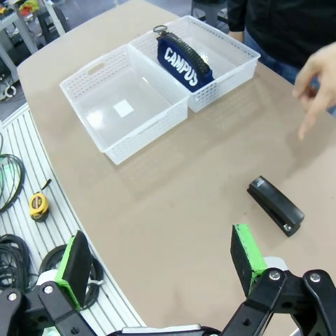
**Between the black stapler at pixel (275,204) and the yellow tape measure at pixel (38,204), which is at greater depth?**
the yellow tape measure

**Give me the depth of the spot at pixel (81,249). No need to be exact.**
about 13 cm

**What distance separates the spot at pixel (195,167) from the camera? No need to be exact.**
about 50 cm

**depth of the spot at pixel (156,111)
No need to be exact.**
about 59 cm

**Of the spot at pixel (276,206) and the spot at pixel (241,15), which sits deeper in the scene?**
the spot at pixel (241,15)

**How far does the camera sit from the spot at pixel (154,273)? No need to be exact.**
about 42 cm

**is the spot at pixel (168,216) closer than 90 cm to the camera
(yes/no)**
yes

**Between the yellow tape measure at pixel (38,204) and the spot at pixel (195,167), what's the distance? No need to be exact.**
about 45 cm

